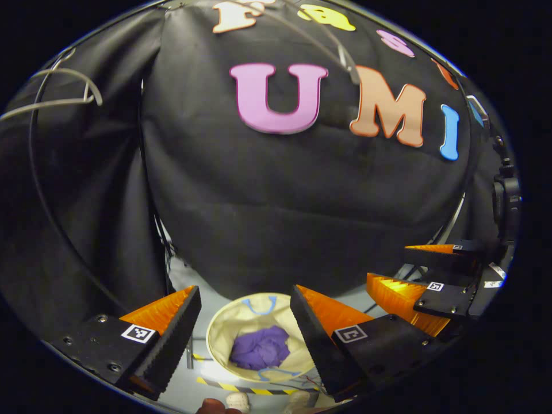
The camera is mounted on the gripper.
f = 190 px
The camera is separated from point [326, 230] by 590 mm.
The nearer to the camera, of point [391, 257] and point [173, 139], is point [173, 139].
The nearer to the camera, of point [200, 92] and point [226, 278], is point [200, 92].
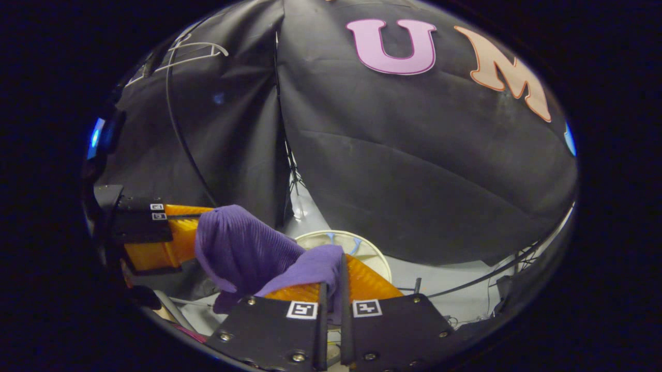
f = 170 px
The camera is separated from point [466, 134] by 327 mm.
The nearer to the camera, of point [443, 140] and the hamper @ [370, 248], is point [443, 140].
The nearer to the camera, of point [360, 176] and point [408, 94], is point [408, 94].
